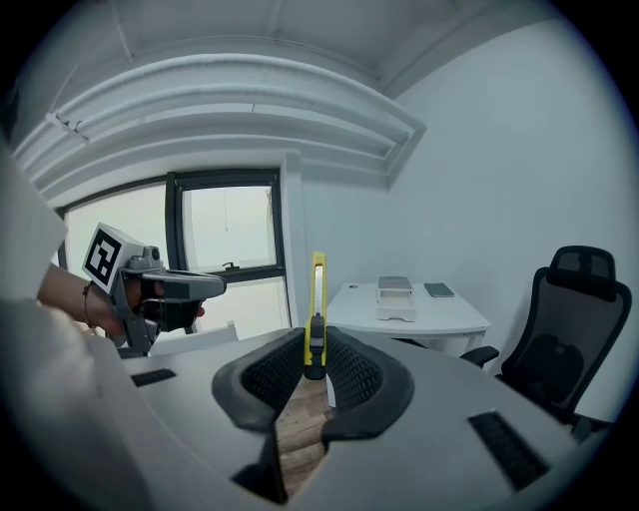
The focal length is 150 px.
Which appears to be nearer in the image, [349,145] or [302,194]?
[302,194]

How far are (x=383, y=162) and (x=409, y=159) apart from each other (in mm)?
319

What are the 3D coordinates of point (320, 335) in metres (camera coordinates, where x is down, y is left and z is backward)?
(0.061, -0.001, -0.103)

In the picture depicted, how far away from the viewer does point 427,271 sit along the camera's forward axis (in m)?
1.097

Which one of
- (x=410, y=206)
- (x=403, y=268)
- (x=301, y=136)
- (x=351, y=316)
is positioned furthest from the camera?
(x=403, y=268)

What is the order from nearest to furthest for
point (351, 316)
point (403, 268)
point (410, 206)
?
point (351, 316) → point (410, 206) → point (403, 268)

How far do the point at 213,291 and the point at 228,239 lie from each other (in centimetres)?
115.0

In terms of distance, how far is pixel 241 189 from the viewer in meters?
1.127

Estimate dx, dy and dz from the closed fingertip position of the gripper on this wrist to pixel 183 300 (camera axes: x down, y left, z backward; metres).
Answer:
(0.006, 0.159, -0.036)

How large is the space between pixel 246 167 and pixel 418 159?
143.8cm

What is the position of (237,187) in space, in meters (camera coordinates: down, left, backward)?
(-0.549, 0.688, -1.112)

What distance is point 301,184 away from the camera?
1009 millimetres

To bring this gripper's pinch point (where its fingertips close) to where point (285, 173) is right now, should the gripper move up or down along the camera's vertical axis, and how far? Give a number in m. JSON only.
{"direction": "up", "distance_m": 0.624}

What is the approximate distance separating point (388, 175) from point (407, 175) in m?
0.234

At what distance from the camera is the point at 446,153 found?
79.2cm

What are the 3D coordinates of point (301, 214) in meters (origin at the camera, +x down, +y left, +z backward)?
(-0.270, 0.129, -1.024)

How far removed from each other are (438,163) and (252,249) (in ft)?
5.441

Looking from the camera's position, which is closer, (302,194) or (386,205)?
(302,194)

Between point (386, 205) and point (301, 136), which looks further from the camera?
point (386, 205)

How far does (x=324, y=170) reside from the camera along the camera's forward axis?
1.119m

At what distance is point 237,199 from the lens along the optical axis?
112.4 centimetres

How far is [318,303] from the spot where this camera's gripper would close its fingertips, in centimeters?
1.7

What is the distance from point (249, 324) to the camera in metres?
1.249

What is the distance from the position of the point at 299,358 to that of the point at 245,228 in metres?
1.277

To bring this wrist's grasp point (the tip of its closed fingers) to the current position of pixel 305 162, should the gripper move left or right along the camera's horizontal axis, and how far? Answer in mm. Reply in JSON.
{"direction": "left", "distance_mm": 105}

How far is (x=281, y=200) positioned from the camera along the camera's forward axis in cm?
118.5

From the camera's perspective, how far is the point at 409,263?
1265mm
